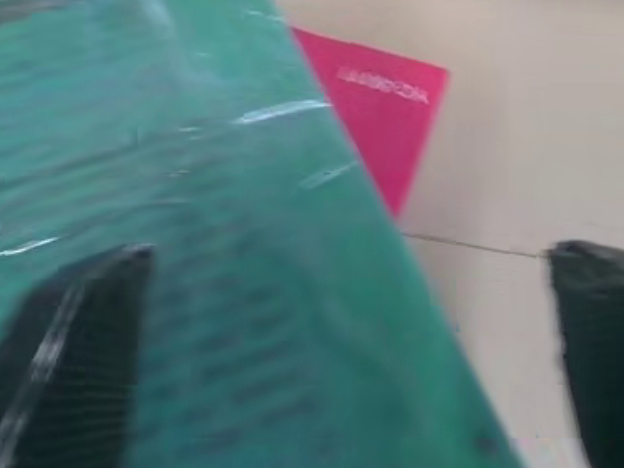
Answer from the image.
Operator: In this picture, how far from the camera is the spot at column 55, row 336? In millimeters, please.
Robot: Close to 70 millimeters.
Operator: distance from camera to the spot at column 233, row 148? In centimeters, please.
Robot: 14.9 centimeters or so.
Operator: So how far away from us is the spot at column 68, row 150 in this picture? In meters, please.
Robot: 0.145 meters or so.
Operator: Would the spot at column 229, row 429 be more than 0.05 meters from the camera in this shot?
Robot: Yes
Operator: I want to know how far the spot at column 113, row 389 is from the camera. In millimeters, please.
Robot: That's 81 millimeters.
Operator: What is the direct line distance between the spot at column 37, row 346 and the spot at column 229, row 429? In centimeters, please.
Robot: Straight line: 4.8 centimeters.
